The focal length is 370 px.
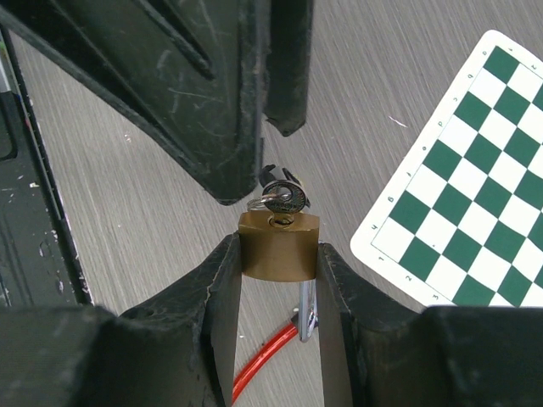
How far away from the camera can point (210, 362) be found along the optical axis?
0.087m

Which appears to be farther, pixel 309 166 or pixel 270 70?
pixel 309 166

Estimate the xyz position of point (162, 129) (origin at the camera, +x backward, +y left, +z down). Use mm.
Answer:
(-96, 28, -19)

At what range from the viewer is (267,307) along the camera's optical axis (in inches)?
15.19

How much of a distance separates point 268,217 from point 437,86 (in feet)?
1.243

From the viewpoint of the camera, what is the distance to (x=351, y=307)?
0.082 meters

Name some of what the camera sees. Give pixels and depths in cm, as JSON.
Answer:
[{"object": "small brass padlock", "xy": [278, 253], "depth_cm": 13.6}, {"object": "black-headed silver key", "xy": [277, 197], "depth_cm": 14.6}]

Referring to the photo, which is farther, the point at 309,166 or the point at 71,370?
the point at 309,166

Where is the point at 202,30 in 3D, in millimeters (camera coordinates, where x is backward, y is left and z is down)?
(-83, 15, -39)

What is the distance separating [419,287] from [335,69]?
0.265 metres

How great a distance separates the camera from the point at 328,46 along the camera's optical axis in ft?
1.391

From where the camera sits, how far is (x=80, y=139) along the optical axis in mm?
393

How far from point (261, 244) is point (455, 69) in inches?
16.22

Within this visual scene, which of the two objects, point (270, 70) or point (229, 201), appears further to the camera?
point (270, 70)

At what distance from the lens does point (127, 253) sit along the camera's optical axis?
38.3cm

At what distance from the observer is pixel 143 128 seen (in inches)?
3.78

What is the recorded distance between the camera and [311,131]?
41.1 cm

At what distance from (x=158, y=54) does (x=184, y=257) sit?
12.56 inches
